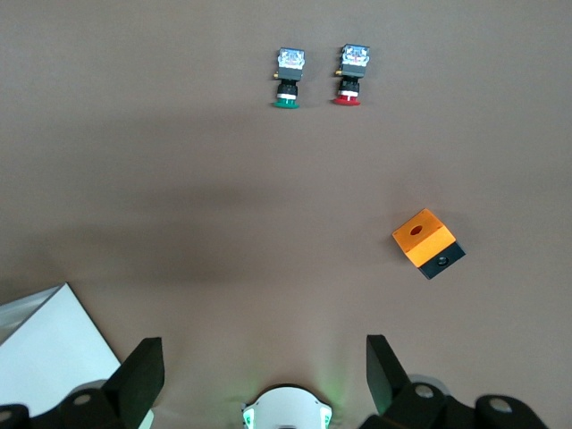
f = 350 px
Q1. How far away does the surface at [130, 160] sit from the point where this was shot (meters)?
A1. 0.545 m

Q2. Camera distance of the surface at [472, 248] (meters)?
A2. 0.610 m

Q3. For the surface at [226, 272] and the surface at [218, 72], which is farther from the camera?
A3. the surface at [226, 272]

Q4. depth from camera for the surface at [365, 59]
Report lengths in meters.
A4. 0.470 m

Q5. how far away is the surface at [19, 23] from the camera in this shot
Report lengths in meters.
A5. 0.472 m

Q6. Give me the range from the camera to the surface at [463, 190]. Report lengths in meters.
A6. 0.568 m

